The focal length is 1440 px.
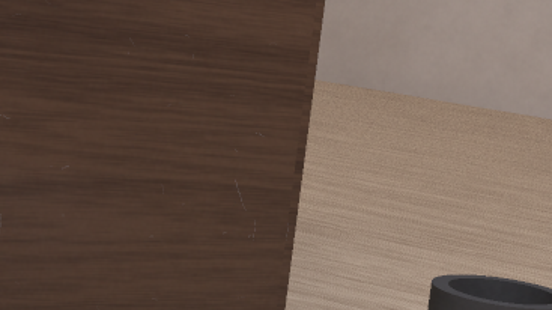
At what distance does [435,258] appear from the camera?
4.406ft

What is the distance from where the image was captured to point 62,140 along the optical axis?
0.828 metres

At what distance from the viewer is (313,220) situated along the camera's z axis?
4.840 ft

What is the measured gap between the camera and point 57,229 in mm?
835

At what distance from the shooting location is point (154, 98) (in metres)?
0.849

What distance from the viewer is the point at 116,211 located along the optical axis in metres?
0.850

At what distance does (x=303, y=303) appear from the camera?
1085 millimetres
